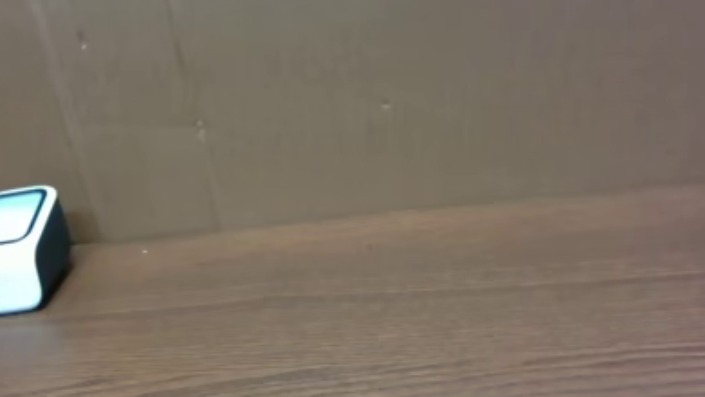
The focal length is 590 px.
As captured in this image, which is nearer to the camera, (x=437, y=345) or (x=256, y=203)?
(x=437, y=345)

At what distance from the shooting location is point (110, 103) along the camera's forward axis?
0.600 m

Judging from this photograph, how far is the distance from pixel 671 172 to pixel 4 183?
2.345ft

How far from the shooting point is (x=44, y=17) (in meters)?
0.567

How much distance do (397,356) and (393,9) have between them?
1.064 feet

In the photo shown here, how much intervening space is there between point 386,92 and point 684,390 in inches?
13.96

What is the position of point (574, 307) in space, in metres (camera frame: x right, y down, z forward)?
(0.157, 0.079, 0.446)

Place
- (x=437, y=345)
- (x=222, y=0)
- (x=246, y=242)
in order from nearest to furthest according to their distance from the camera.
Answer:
(x=437, y=345) < (x=222, y=0) < (x=246, y=242)

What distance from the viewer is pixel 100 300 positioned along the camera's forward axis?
1.718 feet

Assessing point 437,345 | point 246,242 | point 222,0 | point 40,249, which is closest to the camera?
point 437,345

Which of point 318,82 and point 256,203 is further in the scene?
point 256,203

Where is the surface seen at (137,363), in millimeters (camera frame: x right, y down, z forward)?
(-165, 127, 426)

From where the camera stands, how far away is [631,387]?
364 mm

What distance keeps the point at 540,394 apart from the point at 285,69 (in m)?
0.376

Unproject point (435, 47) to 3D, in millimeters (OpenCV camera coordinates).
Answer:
(75, -141, 580)

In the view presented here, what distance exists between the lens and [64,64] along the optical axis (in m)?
0.584

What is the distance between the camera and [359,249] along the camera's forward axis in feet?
1.863

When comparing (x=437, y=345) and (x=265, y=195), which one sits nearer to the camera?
(x=437, y=345)

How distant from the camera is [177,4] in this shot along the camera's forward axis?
0.563 meters

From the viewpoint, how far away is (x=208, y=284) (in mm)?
532

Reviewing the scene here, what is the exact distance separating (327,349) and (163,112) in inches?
12.81

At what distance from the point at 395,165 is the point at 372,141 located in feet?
0.115

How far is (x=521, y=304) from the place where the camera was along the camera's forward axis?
0.457m
